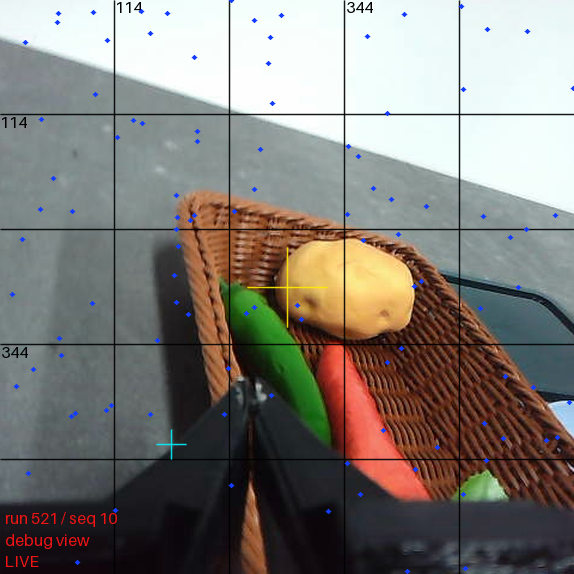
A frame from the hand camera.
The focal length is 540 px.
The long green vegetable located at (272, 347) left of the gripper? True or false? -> False.
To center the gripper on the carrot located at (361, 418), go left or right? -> right
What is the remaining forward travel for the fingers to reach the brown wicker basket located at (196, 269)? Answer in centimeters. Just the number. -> 16.0
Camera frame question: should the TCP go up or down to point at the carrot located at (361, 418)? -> down
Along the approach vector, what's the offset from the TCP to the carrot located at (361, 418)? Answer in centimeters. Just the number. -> 12.1
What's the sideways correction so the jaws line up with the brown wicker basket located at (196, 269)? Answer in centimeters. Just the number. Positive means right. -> -2.9
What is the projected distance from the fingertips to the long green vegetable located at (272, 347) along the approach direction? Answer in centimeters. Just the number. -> 15.3
